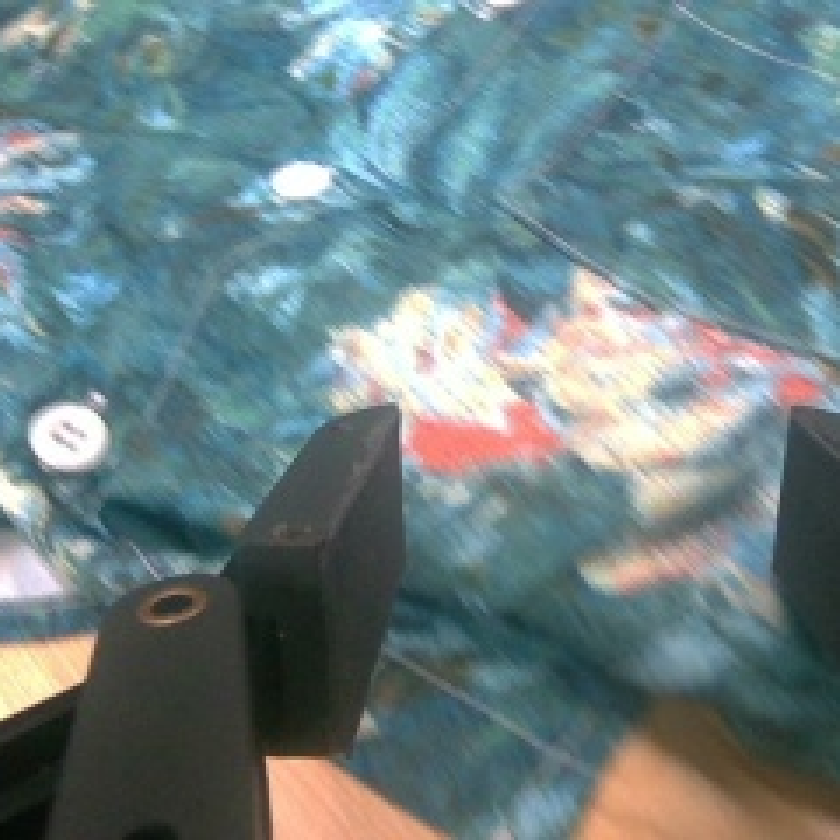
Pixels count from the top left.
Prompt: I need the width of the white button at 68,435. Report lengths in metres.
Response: I'd estimate 0.017 metres.

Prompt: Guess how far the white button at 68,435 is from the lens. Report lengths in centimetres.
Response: 15.6 centimetres from the camera.

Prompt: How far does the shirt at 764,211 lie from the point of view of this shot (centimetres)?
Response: Its depth is about 16.0 centimetres.

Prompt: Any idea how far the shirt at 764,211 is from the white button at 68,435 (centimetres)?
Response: Straight line: 15.2 centimetres.

